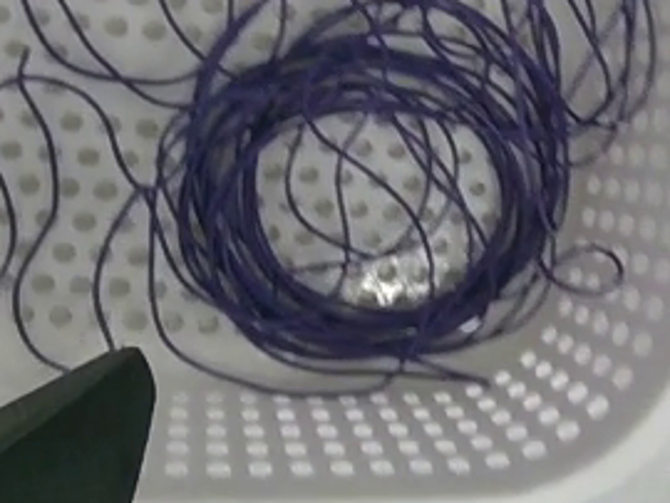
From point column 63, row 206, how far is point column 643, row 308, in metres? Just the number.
0.189
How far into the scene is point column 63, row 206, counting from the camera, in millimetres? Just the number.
327
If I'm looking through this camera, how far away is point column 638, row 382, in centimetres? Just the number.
28.0
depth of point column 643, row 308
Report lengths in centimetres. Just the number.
29.1
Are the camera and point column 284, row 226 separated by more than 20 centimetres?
yes
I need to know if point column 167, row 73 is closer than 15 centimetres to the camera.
no
